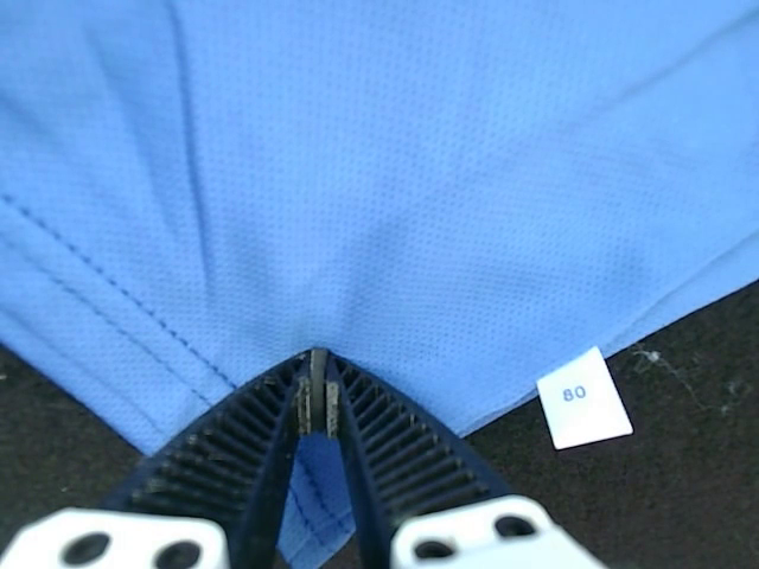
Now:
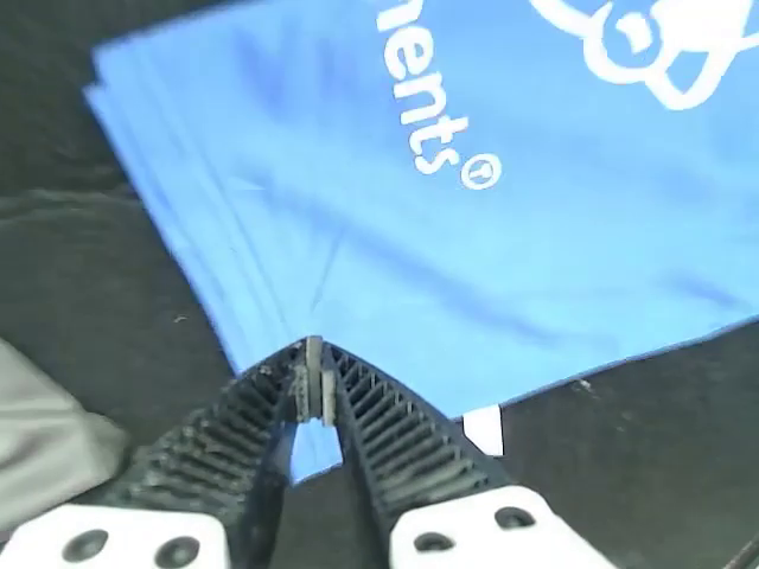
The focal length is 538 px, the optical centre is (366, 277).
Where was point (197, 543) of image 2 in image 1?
on the gripper
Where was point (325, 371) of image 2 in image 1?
on the gripper
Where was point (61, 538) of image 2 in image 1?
on the gripper
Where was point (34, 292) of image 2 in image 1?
out of view
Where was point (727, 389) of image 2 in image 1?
out of view
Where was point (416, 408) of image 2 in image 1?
on the gripper
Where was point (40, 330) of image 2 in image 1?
out of view
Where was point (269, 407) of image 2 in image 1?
on the gripper
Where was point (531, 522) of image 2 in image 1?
on the gripper
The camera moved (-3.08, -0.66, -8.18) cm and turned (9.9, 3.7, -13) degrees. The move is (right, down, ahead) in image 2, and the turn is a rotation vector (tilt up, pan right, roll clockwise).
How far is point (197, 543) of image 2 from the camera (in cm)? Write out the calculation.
In image 1: it moves with the camera, so can't triangulate
Depth ≈ 7.1 cm
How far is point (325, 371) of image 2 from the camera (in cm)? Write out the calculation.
In image 1: it moves with the camera, so can't triangulate
Depth ≈ 12.2 cm
